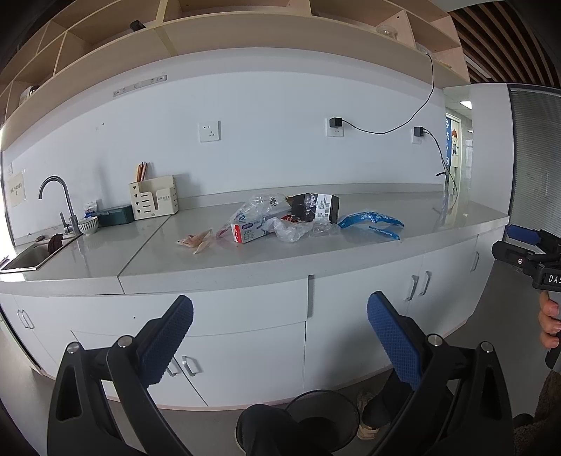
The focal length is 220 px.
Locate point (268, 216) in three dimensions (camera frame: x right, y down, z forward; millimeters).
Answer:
(-32, -46, 555)

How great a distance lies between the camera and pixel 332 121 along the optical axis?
0.87 m

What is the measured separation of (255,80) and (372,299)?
99.7 centimetres

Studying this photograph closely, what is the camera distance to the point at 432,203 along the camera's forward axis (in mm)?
831

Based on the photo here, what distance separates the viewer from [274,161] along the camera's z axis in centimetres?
93.1

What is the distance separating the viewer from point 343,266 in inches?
18.58

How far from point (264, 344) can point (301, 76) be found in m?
1.08

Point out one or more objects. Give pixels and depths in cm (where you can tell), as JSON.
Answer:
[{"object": "blue wrapper", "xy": [364, 217], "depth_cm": 57.6}, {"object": "small orange wrapper", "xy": [196, 242], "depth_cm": 49.3}, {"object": "grey counter", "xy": [245, 260], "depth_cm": 43.5}, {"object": "tap", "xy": [73, 225]}, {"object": "black box", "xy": [316, 208], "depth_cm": 56.2}, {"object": "sink", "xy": [25, 258]}]

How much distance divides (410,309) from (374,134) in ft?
2.83

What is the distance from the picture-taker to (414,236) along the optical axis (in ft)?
1.63

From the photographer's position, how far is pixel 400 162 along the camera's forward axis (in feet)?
3.46

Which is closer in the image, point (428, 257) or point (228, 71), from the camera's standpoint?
point (428, 257)

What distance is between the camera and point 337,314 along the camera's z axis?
0.56 meters

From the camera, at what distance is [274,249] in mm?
472

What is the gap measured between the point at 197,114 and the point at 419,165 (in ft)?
4.13

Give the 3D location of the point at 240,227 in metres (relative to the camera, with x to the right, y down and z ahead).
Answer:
(-0.094, -0.016, 0.497)

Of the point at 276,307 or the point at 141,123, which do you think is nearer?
the point at 276,307

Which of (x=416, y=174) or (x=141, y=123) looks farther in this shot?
(x=416, y=174)
